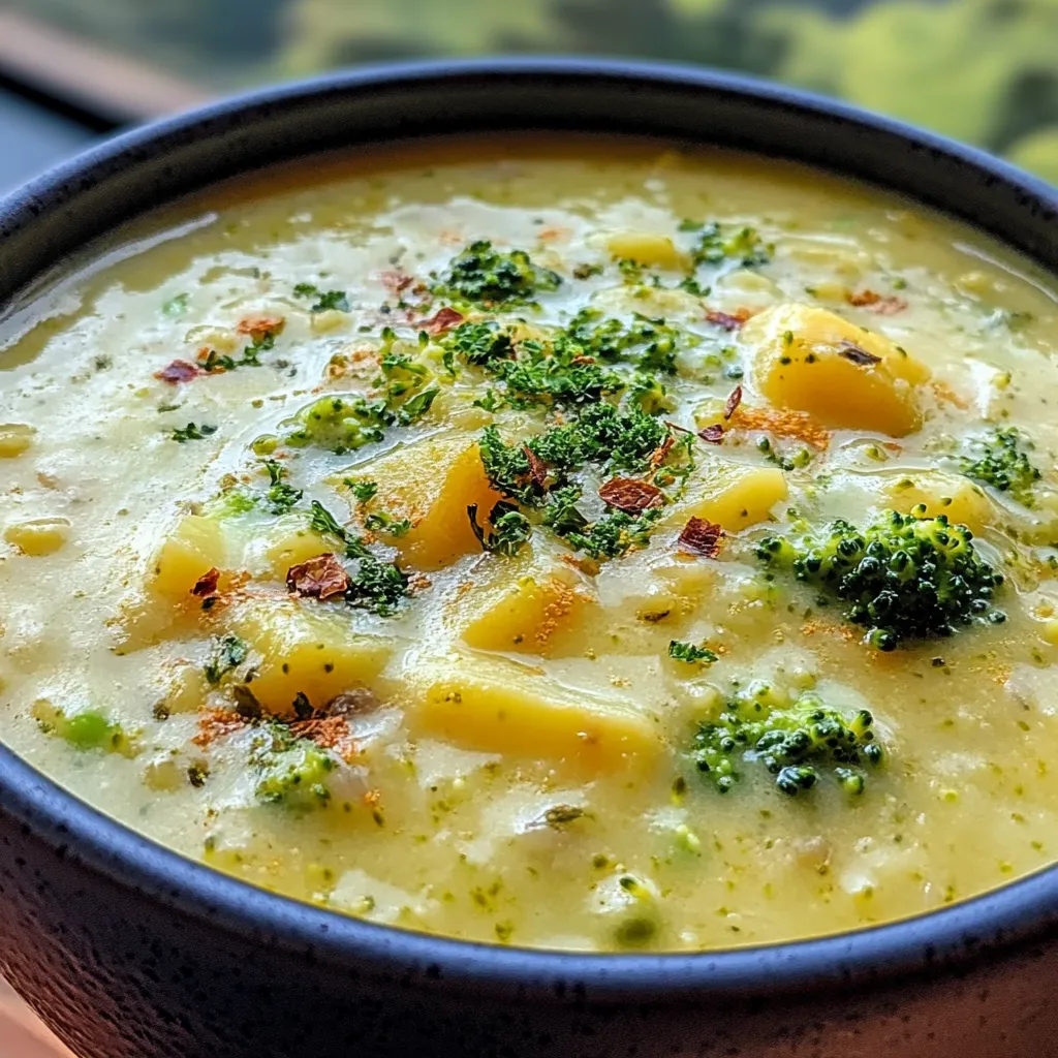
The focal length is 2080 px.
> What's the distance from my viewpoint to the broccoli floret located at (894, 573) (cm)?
24.3cm
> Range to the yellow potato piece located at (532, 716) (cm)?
22.9cm
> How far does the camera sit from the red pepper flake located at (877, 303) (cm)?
30.1cm
